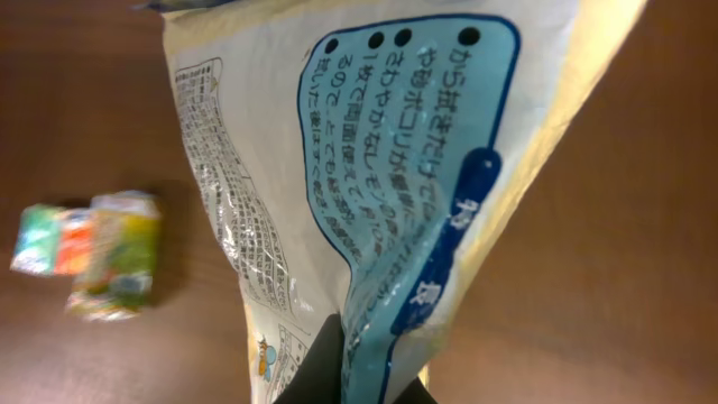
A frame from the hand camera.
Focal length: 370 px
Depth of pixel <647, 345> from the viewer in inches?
12.3 in
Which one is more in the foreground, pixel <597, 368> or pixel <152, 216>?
Pixel <597, 368>
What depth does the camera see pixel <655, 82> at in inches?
13.7 in
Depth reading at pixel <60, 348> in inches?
16.7 in
